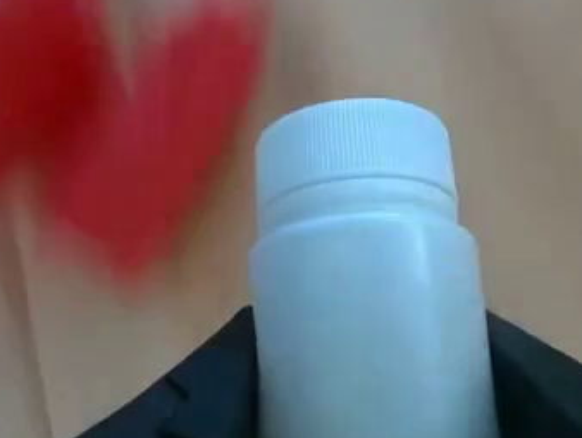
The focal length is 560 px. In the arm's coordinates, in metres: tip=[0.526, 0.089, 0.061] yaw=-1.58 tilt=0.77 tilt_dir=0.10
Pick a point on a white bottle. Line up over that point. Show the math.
White bottle: at (365, 364)
Spot straight below the gripper: (382, 341)
Offset right in the image ≈ -0.002 m
Offset up in the image ≈ -0.010 m
Image right, in the arm's axes = (cos(yaw), sin(yaw)) = (cos(-1.58), sin(-1.58)) = (-0.009, -1.000)
Image up, in the arm's axes = (-sin(yaw), cos(yaw)) = (1.000, -0.009)
Move = offset right × image right + offset up × image up = -0.002 × (-0.009, -1.000) + (-0.010) × (1.000, -0.009) = (-0.010, 0.002) m
Goal = tip + move = (0.526, 0.089) + (-0.010, 0.002) = (0.516, 0.091) m
Length of the move = √((-0.010)² + 0.002²) = 0.010 m
Lined up before moving (within 0.02 m)? 0.010 < 0.02, so yes
